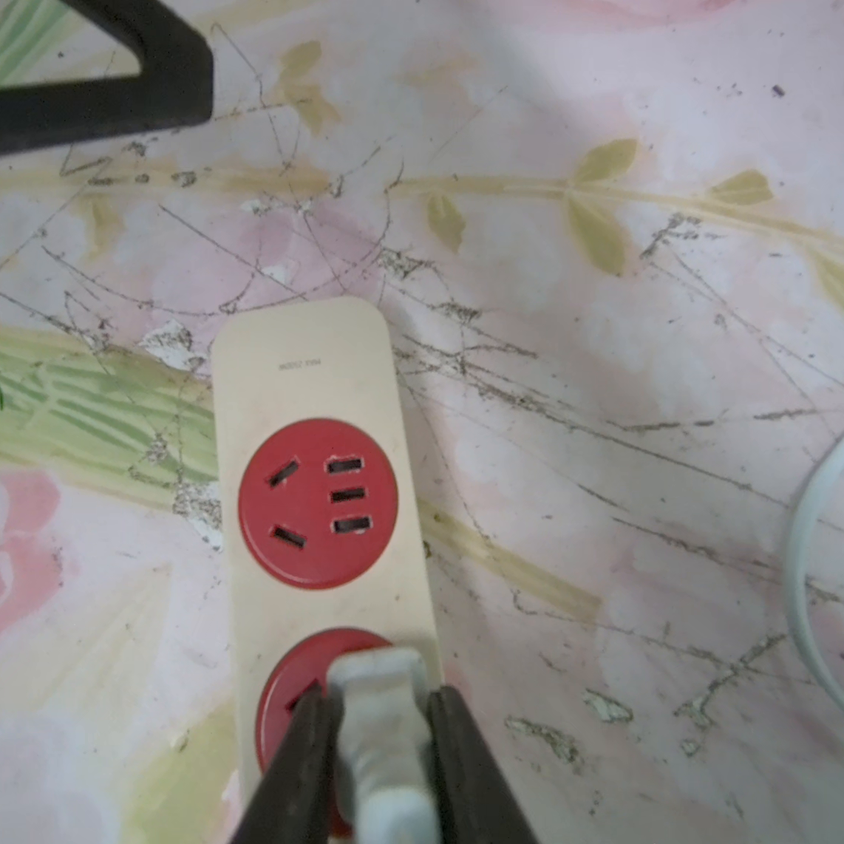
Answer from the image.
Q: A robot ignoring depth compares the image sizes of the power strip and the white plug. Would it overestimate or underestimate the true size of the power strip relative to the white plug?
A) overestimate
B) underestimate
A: B) underestimate
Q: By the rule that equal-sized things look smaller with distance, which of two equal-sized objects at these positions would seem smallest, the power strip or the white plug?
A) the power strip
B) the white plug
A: A) the power strip
